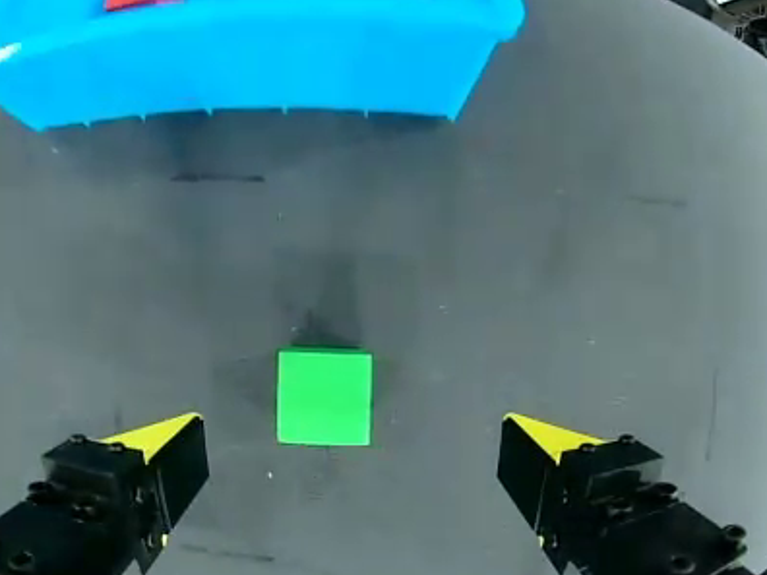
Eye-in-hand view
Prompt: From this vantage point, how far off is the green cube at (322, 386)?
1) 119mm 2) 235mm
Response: 1

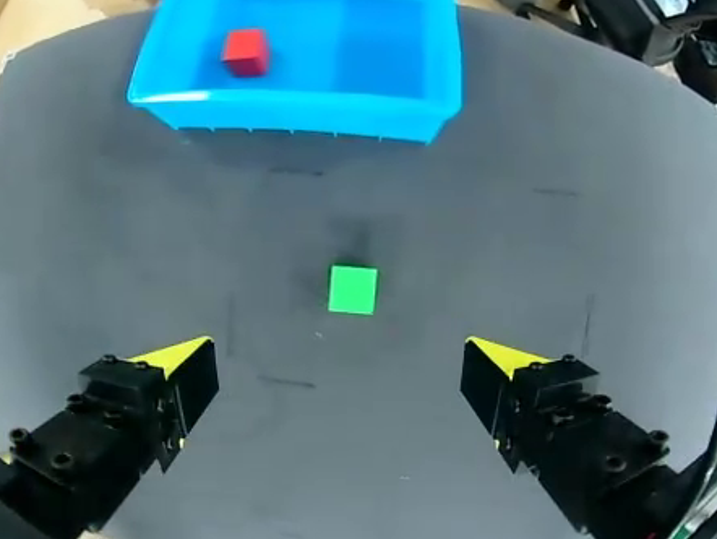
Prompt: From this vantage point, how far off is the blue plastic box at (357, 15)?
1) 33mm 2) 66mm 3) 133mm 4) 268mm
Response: 4

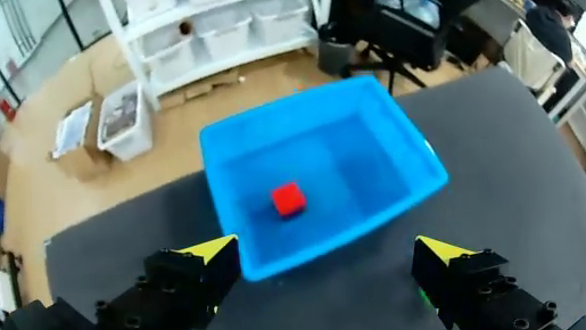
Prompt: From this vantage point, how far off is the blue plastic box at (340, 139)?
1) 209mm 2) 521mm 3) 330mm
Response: 3

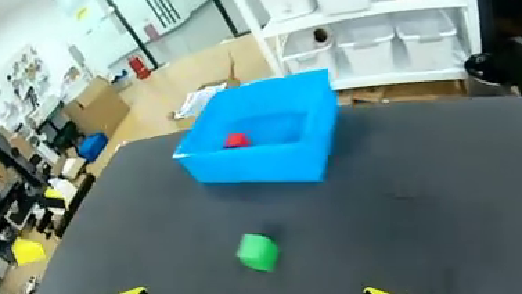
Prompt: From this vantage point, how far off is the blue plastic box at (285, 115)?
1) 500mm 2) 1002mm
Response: 1

